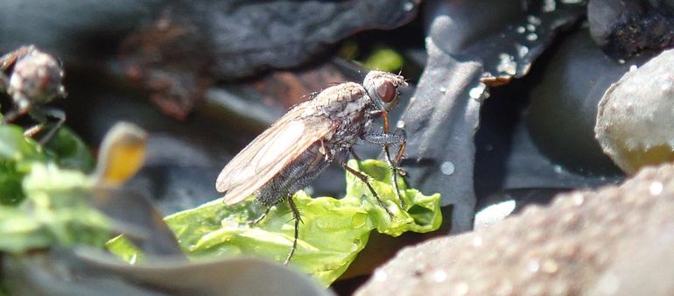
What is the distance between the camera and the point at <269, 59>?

about 1.9 inches

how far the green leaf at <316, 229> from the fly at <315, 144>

about 0.2 inches

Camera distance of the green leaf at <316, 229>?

about 1.6 inches

